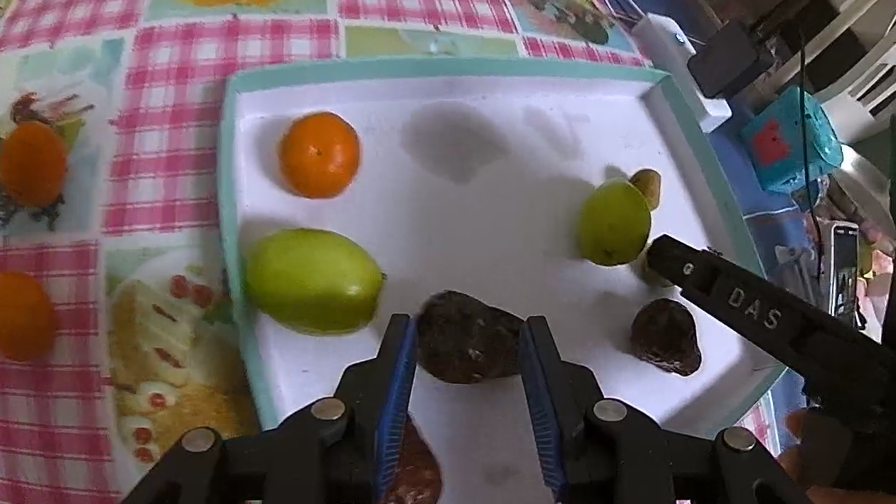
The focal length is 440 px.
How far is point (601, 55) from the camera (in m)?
0.314
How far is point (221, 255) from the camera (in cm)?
16.7
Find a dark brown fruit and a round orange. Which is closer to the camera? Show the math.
Dark brown fruit: at (663, 334), depth ~ 19.6 cm
Round orange: at (319, 149), depth ~ 16.9 cm
Comparison: 16.9 < 19.6
Answer: round orange
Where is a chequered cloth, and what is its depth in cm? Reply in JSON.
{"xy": [161, 177], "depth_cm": 16.8}
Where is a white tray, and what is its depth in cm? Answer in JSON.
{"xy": [481, 158], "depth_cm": 23.3}
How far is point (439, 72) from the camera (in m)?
0.224
